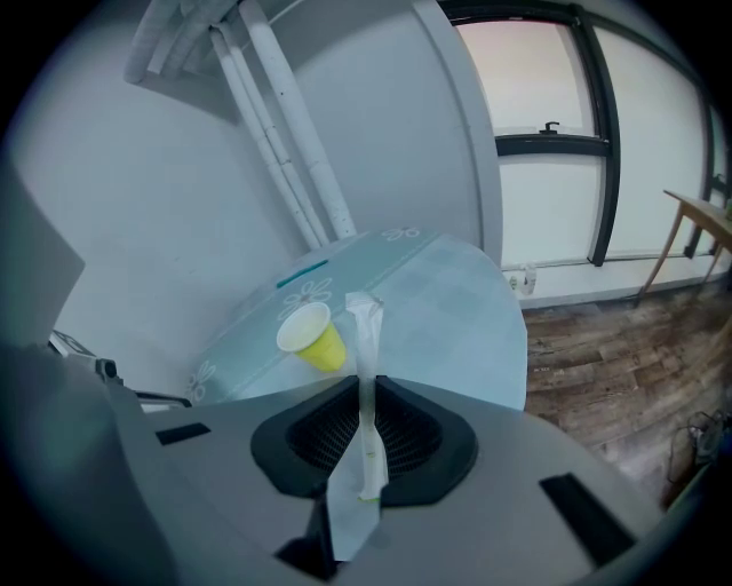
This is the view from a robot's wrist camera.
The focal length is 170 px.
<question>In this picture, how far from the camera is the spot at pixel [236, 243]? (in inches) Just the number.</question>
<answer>27.9</answer>
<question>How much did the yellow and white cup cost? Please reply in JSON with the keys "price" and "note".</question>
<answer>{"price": null, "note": "The photo doesn't show what the cup cost, so I can't tell."}</answer>
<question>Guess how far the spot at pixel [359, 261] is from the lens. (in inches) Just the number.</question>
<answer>18.1</answer>
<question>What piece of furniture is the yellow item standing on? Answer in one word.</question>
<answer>Table</answer>
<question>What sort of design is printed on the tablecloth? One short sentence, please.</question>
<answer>The tablecloth has pale flower outlines on it.</answer>
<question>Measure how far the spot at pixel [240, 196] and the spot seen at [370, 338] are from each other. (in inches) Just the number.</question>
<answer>41.0</answer>
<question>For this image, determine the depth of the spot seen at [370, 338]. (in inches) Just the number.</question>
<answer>4.2</answer>
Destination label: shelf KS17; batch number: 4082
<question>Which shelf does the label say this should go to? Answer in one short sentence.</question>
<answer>The label says it should go to shelf KS17.</answer>
